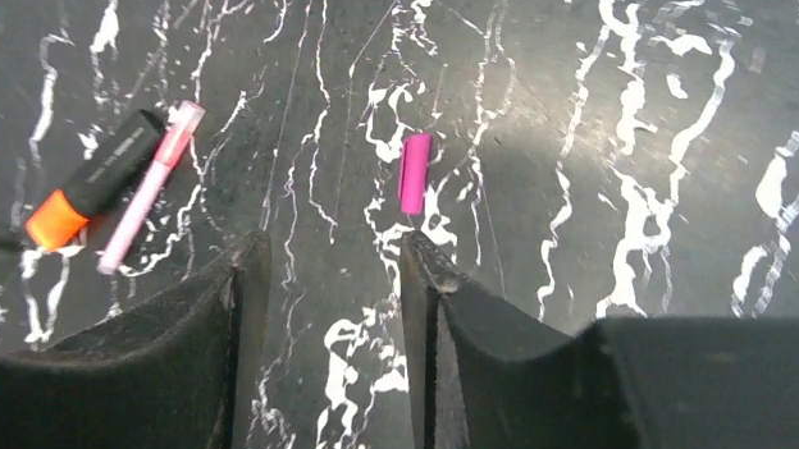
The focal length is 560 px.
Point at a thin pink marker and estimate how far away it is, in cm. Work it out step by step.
Location: (419, 143)
Endpoints: (408, 214), (418, 134)
Apparent size = sqrt((418 - 408)**2 + (214 - 134)**2) = 81 px
True size ~ 4.2 cm
Distance = focal length * true size / apparent size = 560 * 4.2 / 81 = 29.0 cm
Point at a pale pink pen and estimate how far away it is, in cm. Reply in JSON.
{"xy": [170, 150], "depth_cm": 32.1}
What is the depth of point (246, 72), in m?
0.317
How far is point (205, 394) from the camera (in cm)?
8.0
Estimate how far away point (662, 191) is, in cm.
26.8
